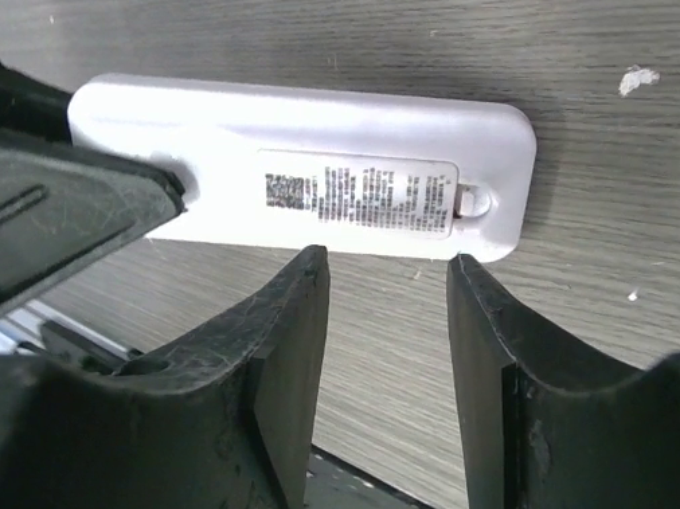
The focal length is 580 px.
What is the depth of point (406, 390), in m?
0.244
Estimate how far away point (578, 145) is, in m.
0.166
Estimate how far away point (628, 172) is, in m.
0.160
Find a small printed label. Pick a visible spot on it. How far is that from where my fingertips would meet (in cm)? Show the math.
Where the fingertips would meet: pixel (386, 266), depth ≈ 14.9 cm
Small printed label: pixel (350, 191), depth ≈ 16.3 cm
Ahead = object depth - fingertip depth = 16.3 - 14.9 = 1.4 cm
Right of the fingertips ≈ -1.0 cm
Down from the fingertips ≈ -1.9 cm
Total distance = √(ahead² + right² + down²) = √(1.4² + (-1.0)² + (-1.9)²) = 2.6 cm
